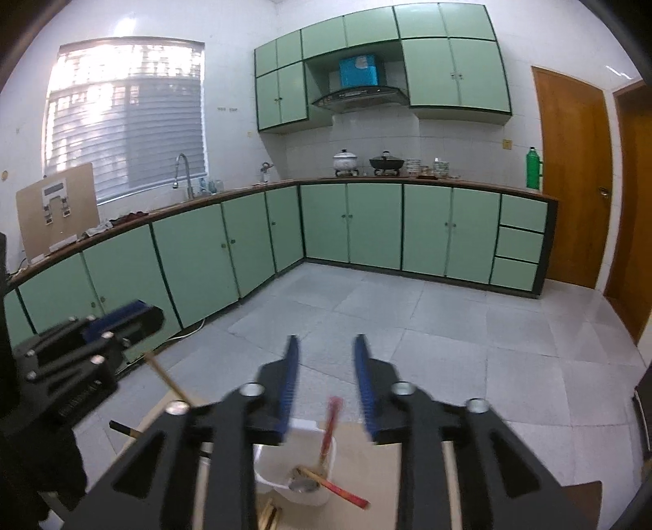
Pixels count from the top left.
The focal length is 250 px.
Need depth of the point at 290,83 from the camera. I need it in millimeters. 1817 mm.
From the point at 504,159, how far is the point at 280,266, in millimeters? 2202 mm.
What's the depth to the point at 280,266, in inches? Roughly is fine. 82 in.
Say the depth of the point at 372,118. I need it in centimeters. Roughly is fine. 204 cm.
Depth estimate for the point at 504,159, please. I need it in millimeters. 1576 mm.
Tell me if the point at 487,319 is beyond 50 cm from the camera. Yes.
